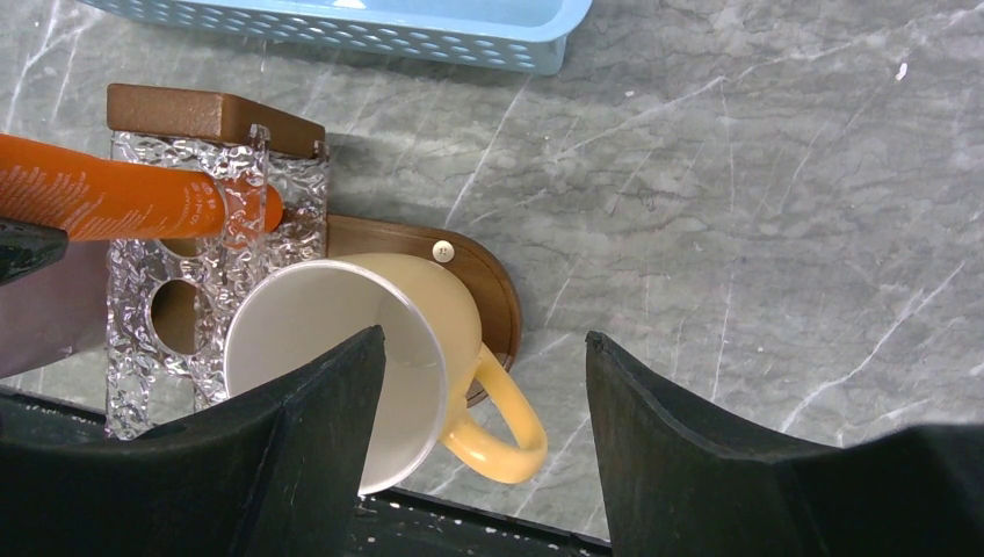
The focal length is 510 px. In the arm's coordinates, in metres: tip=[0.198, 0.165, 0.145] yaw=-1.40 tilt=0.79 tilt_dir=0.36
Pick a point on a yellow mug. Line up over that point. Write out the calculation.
Yellow mug: at (406, 296)
Spot straight below the gripper: (538, 285)
Gap right in the image ≈ -0.025 m
Gap up in the image ≈ 0.011 m (measured in the arm's xy plane; from this camera angle, the point appears below the landing spot)
Image right, in the arm's axes = (cos(yaw), sin(yaw)) = (cos(-1.40), sin(-1.40)) = (0.170, -0.985)
Image up, in the arm's axes = (-sin(yaw), cos(yaw)) = (0.985, 0.170)
Move = gap right · image right + gap up · image up = -0.025 · (0.170, -0.985) + 0.011 · (0.985, 0.170) = (0.007, 0.026) m
New position = tip + move = (0.198, 0.165) + (0.007, 0.026) = (0.205, 0.191) m
Distance to move = √(0.007² + 0.026²) = 0.027 m
Lined up before moving (within 0.02 m)? 0.027 ≥ 0.02, so no
